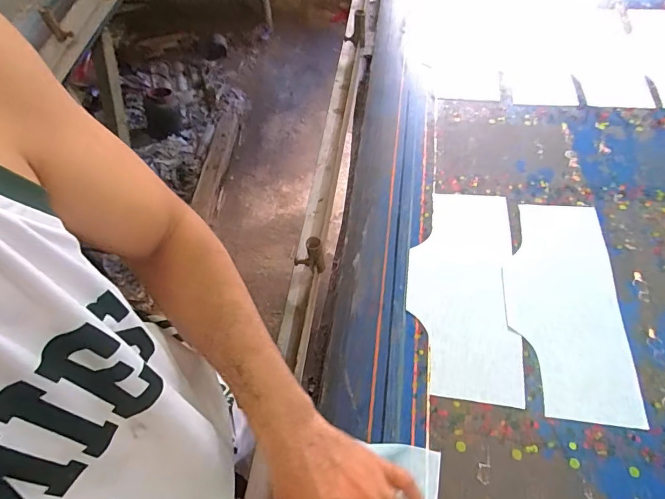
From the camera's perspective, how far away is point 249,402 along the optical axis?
369mm

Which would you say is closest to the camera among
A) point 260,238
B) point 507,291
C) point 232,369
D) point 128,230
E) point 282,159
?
point 128,230

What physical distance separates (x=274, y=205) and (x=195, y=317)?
144.8 centimetres

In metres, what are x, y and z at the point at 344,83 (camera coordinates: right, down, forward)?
(0.022, -0.307, 0.776)

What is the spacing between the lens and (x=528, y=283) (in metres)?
0.534

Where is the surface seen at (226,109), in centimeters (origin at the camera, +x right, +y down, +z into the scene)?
(-52.0, -68.7, 205.2)

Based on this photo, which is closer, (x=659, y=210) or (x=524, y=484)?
(x=524, y=484)

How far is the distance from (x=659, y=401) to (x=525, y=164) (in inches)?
13.83

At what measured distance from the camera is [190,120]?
6.677 ft

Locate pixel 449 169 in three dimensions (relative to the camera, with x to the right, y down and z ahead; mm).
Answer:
(179, -122, 641)

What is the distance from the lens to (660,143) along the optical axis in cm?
66.3

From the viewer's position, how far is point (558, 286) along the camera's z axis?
0.533m

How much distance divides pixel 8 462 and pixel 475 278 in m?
0.479

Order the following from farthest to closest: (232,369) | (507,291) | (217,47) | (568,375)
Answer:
(217,47), (507,291), (568,375), (232,369)

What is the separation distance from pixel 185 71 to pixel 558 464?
7.669 ft

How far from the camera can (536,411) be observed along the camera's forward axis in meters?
0.454

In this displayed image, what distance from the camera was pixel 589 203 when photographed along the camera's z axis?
0.599 meters

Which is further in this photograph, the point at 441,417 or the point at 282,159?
the point at 282,159

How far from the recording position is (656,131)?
67.7 centimetres

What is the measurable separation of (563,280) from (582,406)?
0.157 metres

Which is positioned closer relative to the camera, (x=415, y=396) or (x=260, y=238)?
(x=415, y=396)

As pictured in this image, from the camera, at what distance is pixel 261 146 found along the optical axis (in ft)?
6.595

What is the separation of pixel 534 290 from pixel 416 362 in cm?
18.0
